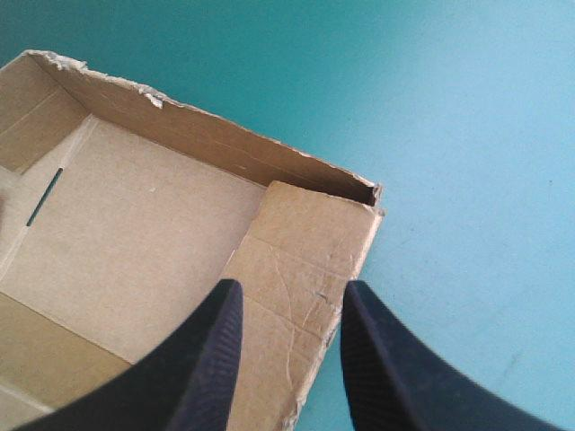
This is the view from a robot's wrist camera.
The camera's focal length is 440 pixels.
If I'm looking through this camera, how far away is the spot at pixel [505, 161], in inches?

about 15 in

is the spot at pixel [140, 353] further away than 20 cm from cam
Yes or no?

yes

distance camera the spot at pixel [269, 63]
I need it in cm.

about 42 cm

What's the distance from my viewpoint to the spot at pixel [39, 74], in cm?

about 32 cm

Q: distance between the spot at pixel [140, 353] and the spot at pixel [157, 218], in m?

about 0.11 m

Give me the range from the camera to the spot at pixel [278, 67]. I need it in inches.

about 16 in

